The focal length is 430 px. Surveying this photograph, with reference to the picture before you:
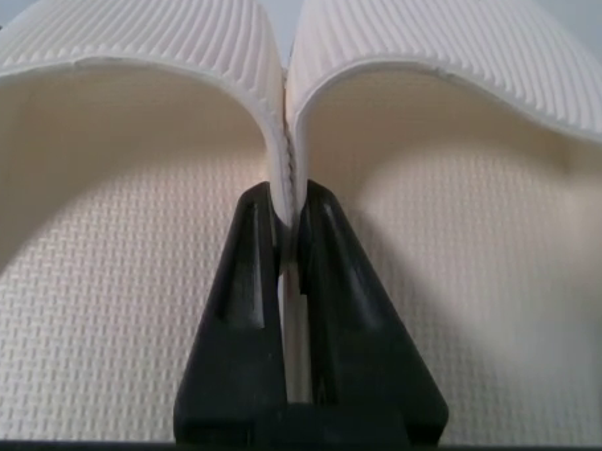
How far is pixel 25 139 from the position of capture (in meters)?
0.205

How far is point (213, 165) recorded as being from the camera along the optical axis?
222 millimetres

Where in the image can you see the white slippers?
[101, 287]

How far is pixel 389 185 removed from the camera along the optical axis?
0.215m

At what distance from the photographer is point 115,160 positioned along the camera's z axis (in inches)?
8.64

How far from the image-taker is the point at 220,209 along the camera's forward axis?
0.218 meters

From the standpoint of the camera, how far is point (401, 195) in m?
0.214
